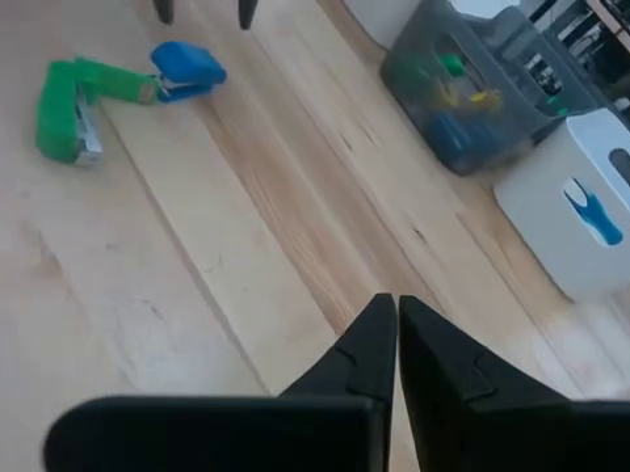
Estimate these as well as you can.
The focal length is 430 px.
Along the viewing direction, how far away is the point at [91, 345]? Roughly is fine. The camera is 0.15 meters from the point at [91, 345].
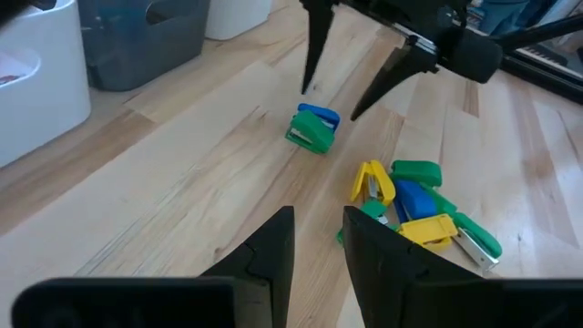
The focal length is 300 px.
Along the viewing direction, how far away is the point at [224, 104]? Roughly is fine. The camera is 0.26 meters from the point at [224, 104].
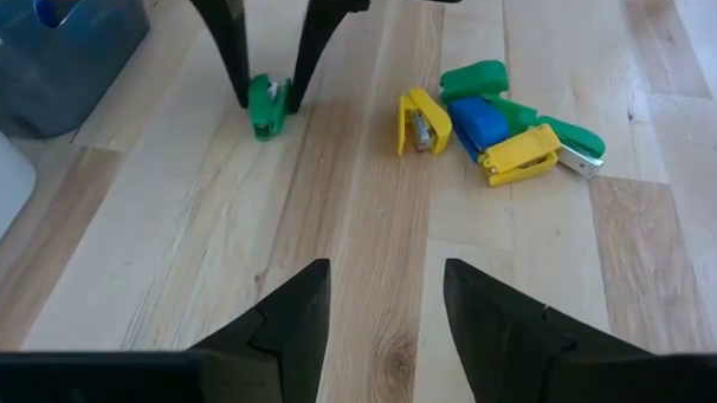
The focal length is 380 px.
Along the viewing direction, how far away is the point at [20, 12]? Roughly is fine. The camera is 0.19 meters from the point at [20, 12].
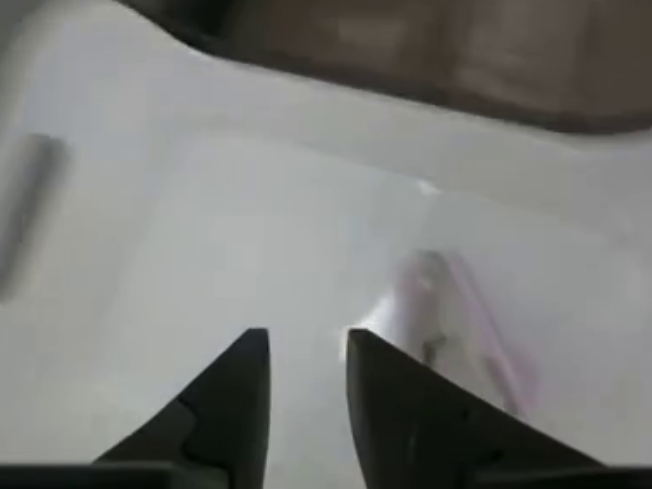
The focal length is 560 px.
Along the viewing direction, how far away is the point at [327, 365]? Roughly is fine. The camera is 0.19 meters from the point at [327, 365].
